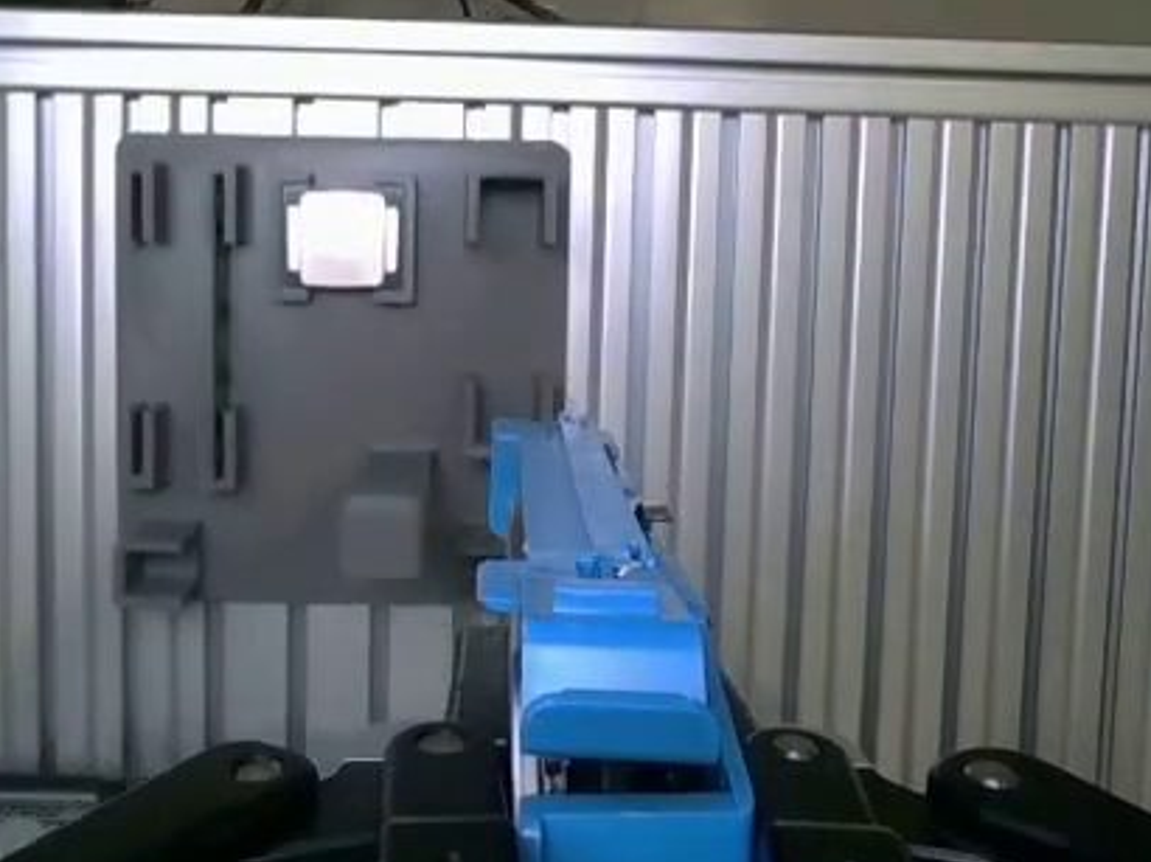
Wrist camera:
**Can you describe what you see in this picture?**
A black gripper holds a blue part above a ridged metal surface, where a grey plate with brackets holds a bright white piece.

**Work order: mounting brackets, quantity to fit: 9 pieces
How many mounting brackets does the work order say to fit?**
9 pieces

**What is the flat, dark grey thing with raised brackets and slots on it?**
A grey fixture plate

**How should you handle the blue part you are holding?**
Keep a steady, gentle grip on its sides and avoid knocking its protruding tabs against anything.

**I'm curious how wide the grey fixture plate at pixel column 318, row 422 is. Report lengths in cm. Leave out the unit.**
20.1

